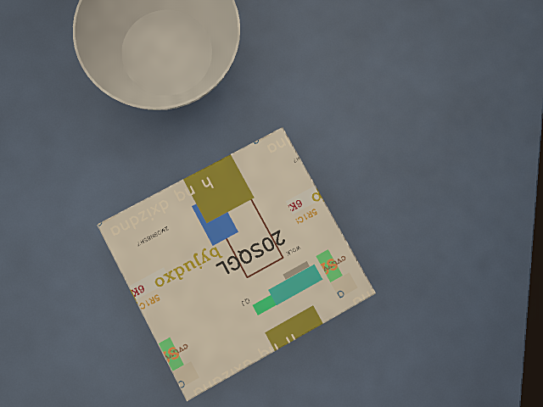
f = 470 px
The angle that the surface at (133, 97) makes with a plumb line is 30°.
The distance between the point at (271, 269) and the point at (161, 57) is 159 mm.
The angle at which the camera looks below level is 83°.
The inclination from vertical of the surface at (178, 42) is 90°.
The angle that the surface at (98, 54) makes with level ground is 58°.
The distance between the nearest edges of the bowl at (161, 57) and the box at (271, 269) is 38 mm.
